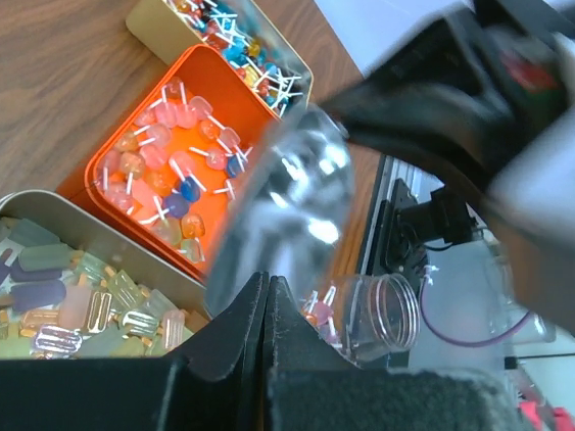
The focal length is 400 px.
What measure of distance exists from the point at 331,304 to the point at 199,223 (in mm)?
140

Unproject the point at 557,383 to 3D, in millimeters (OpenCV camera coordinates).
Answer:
(660, 411, 955)

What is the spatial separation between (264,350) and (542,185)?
67 mm

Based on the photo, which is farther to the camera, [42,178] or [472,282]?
[472,282]

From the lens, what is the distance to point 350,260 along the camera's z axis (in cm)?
52.8

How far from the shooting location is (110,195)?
0.291 meters

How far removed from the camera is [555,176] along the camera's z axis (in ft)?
0.268

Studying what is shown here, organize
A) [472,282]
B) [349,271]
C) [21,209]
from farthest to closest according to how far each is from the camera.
[472,282], [349,271], [21,209]

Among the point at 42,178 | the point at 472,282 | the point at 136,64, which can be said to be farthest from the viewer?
the point at 472,282

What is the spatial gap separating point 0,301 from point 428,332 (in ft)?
1.889

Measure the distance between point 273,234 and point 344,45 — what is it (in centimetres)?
69.3

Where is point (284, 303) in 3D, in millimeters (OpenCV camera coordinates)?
(-1, 24, 108)

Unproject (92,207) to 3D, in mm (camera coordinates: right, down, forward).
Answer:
(-117, -5, 239)

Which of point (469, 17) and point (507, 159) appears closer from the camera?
point (507, 159)

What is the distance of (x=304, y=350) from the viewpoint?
7.8 cm

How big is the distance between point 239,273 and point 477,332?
790 millimetres

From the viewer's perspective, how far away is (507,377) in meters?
0.845

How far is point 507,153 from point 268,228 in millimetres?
89

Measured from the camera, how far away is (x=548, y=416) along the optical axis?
0.908 m

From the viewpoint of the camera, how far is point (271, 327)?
0.092 m

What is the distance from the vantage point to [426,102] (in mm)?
156

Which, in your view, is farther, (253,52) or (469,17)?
(253,52)

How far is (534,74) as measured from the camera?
0.370 ft
